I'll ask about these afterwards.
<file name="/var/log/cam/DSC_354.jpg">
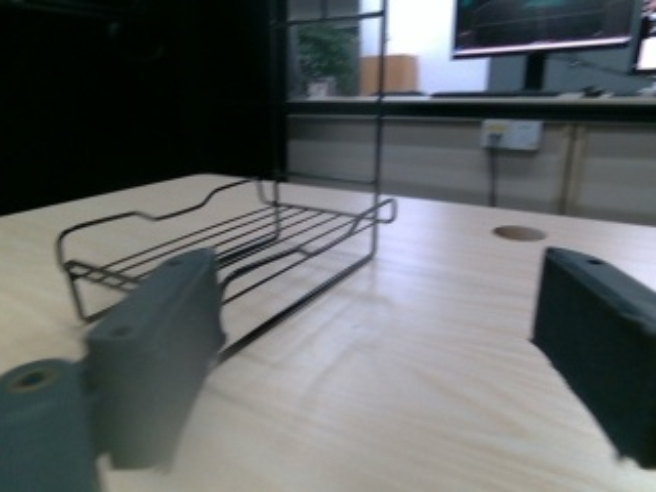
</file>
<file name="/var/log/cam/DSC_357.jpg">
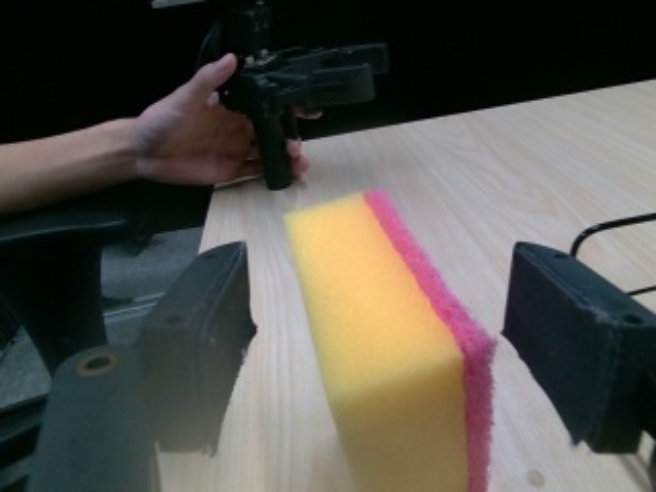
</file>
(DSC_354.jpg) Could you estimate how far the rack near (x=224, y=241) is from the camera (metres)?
0.424 metres
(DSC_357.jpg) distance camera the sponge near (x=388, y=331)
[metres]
0.085 metres
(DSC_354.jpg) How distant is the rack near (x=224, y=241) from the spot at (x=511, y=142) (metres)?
1.134 metres
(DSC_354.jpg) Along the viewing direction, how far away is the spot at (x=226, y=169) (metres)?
1.449 metres
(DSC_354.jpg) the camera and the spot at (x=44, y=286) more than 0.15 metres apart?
Yes
